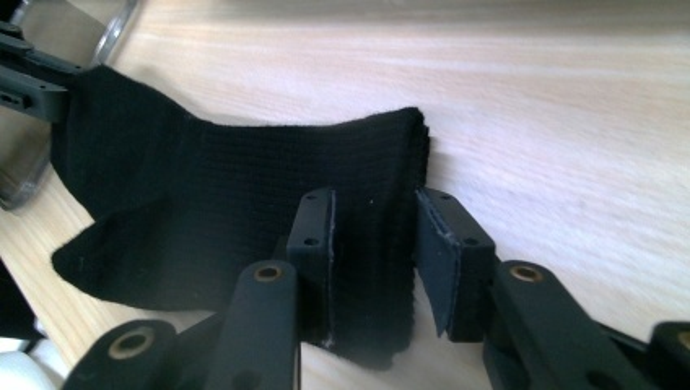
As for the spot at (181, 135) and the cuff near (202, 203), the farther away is the spot at (181, 135).
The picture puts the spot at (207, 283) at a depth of 14 cm.
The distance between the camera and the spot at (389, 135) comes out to 11 cm.
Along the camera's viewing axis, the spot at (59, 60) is 23 cm out.
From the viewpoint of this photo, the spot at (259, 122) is 17 cm away.
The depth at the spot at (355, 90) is 14 cm.
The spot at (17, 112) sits 32 cm from the camera.
